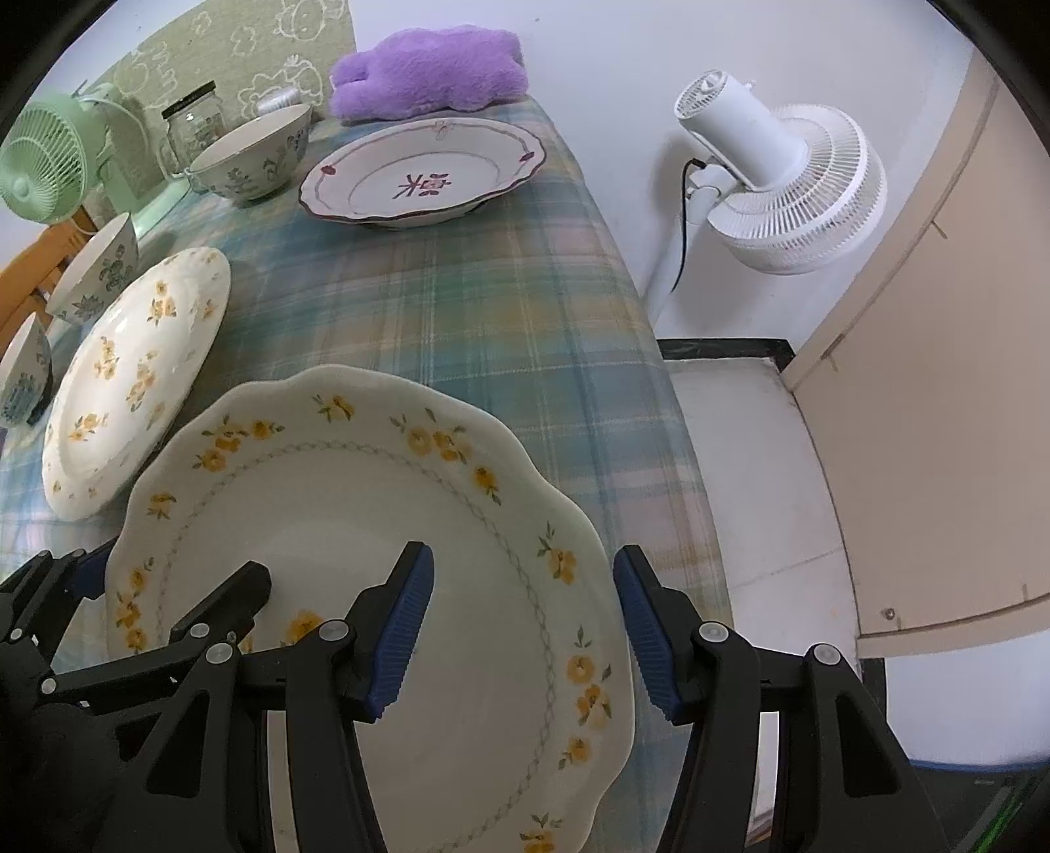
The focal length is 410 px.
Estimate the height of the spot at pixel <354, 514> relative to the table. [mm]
It's 20 millimetres up.

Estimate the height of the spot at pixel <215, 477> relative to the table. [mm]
Its height is 32 millimetres.

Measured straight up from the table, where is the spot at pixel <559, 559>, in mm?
It's 37 millimetres up.

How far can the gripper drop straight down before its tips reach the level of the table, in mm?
The drop is 21 millimetres.

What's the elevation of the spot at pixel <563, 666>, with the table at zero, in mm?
Its height is 30 millimetres.

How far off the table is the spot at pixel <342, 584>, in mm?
It's 18 millimetres up.

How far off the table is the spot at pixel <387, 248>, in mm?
It's 0 millimetres up.

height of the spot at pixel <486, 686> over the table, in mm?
It's 18 millimetres up.

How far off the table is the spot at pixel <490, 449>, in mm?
Its height is 42 millimetres.

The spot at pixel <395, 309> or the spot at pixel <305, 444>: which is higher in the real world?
It's the spot at pixel <305, 444>.

